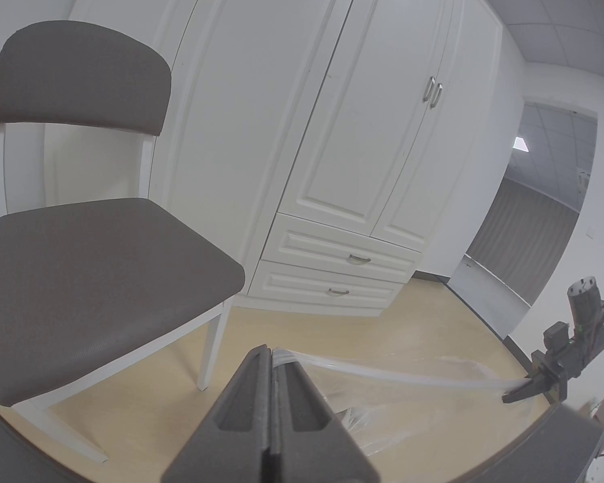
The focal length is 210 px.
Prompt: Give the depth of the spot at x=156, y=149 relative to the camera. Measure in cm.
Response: 46.1 cm

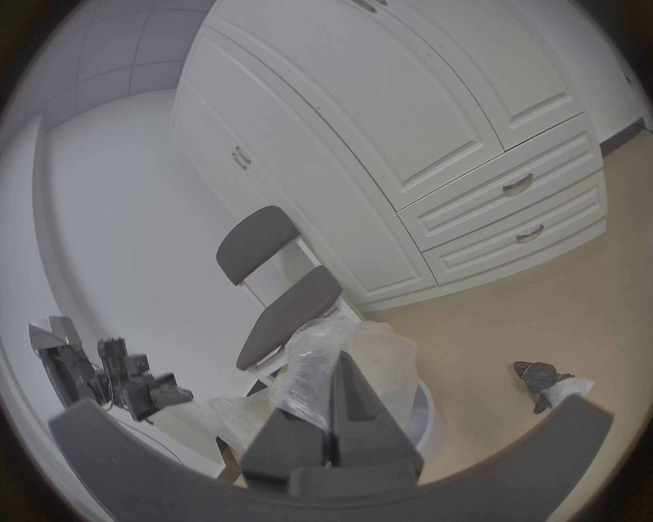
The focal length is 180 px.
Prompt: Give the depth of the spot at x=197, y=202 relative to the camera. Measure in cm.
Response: 92.9 cm

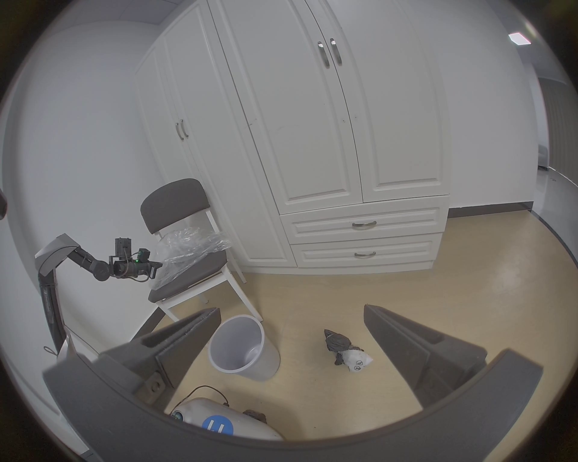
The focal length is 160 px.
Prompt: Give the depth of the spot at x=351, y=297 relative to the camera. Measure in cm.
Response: 74.8 cm

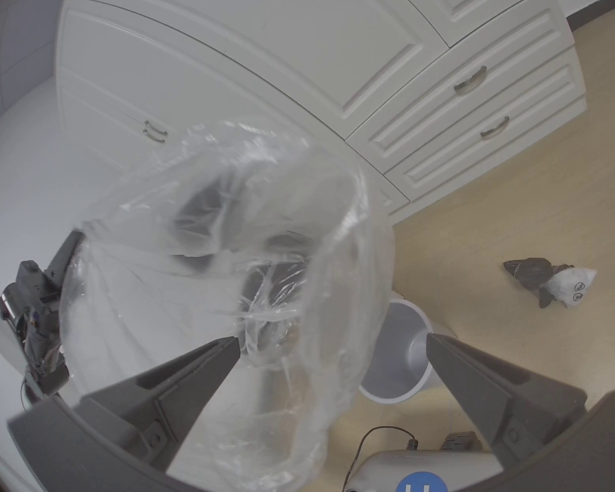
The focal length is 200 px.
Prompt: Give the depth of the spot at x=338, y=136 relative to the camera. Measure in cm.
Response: 57.5 cm

